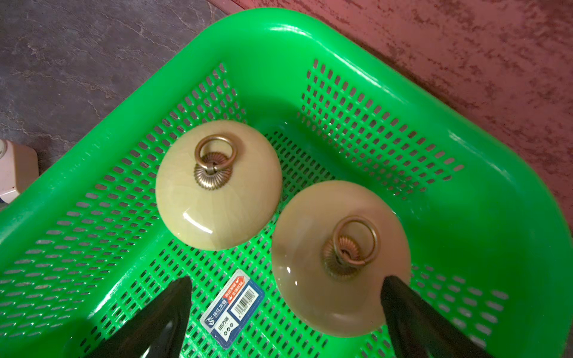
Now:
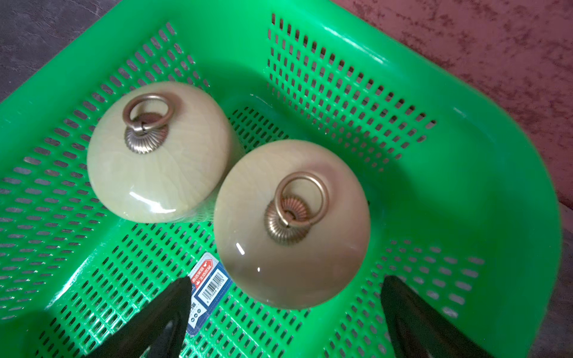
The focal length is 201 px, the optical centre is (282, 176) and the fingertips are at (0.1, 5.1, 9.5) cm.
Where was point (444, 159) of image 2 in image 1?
[470, 199]
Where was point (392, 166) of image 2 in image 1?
[415, 197]
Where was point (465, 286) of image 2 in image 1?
[491, 317]
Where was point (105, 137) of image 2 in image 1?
[174, 172]
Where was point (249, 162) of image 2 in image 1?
[305, 201]
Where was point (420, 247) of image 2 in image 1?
[444, 275]
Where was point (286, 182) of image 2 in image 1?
[342, 224]
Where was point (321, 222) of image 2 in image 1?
[373, 263]
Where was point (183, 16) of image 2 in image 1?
[234, 57]
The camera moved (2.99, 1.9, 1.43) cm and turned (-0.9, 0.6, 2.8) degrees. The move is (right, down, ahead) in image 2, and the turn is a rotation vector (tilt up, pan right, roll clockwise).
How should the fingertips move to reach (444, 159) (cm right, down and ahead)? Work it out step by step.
Match in image 1: (470, 199)
Lens distortion: small, but non-square pixels can throw off triangulation
Depth by eye: about 14.2 cm
Right of the camera = (x - centre x) * depth / focal length = (444 - 282) * 14.2 / 201 = 11.4 cm
Down from the camera = (y - centre y) * depth / focal length = (159 - 176) * 14.2 / 201 = -1.2 cm
Offset = (right, down, depth) - fingertips = (11.4, -1.2, 14.2) - (0.1, 5.1, 9.5) = (11.3, -6.3, 4.7) cm
Would the fingertips close on that exact spot? no
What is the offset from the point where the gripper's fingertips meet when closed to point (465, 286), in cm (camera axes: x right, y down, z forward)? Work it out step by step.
Match in image 1: (491, 317)
Lens distortion: small
Corrected for the turn = (491, 317) rotated by (0.9, -0.6, -2.8) degrees = (491, 301)
Parallax in x = 491 - 465 = 26 px
Pixels from centre = 491 - 282 = 209 px
Depth = (focal length * move right - pixels from centre * move ahead) / parallax = (201 * 2.99 - 209 * 1.43) / 26 = (600.99 - 298.87) / 26 = 302.12 / 26 = 11.6 cm
Right of the camera: about 10.6 cm
Down from the camera: about 6.0 cm
Offset = (right, down, depth) - fingertips = (10.6, 6.0, 11.6) - (0.1, 5.1, 9.5) = (10.5, 0.9, 2.1) cm
Would the fingertips close on that exact spot? no
